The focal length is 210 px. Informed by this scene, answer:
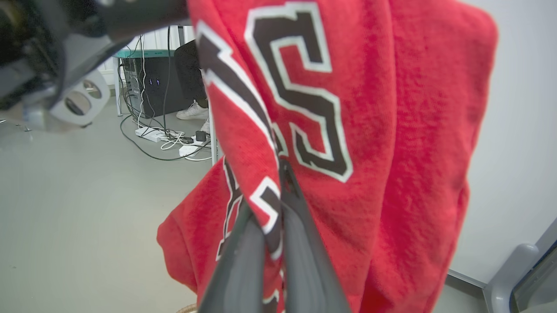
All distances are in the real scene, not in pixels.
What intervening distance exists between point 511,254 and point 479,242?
0.071m

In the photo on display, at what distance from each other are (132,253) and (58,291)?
190 mm

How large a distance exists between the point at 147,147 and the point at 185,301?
39.73 inches

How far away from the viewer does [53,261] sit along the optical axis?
0.600 m

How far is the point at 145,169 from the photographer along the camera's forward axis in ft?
3.509

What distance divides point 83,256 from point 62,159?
2.625 ft

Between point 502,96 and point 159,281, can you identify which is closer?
point 502,96

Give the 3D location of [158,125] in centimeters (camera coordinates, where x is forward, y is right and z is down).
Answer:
(157.9, -88.6, -22.2)

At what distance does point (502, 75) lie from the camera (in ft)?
1.293

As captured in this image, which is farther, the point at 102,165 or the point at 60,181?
the point at 102,165

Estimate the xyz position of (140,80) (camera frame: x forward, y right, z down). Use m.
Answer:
(1.519, -0.987, -0.547)

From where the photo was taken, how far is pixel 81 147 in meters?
1.240

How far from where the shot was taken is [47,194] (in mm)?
861

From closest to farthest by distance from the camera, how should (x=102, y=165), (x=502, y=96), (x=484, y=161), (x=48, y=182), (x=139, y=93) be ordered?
(x=502, y=96), (x=484, y=161), (x=48, y=182), (x=102, y=165), (x=139, y=93)

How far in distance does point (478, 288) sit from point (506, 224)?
225 mm

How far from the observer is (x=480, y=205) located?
492 millimetres

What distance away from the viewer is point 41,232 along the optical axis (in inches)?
27.11

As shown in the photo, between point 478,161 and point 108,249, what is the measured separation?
1.047m

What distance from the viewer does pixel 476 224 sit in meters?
0.509

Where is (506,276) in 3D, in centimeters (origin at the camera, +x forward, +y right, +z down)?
(50.6, 59.0, 31.2)

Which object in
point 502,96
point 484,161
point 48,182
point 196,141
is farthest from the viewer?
point 196,141

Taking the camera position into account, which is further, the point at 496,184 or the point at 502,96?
the point at 496,184

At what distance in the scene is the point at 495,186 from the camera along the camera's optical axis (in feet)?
1.518
